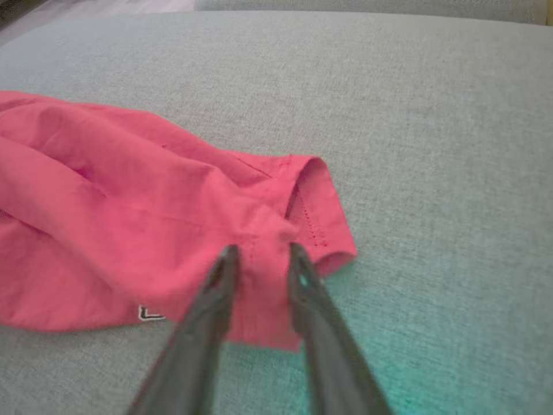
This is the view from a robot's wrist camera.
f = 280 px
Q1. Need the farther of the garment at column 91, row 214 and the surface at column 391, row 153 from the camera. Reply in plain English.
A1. The surface at column 391, row 153, I'd say.

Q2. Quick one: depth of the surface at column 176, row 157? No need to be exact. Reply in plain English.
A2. Maybe 13 cm.

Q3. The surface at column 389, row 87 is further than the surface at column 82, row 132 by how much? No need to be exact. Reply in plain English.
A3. The surface at column 389, row 87 is farther by 6 cm.

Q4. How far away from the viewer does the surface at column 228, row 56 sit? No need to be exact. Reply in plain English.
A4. Around 24 cm.

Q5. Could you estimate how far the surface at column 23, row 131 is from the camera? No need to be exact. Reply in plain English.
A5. The surface at column 23, row 131 sits about 14 cm away.

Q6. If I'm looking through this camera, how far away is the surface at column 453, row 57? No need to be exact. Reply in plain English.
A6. The surface at column 453, row 57 sits about 21 cm away.

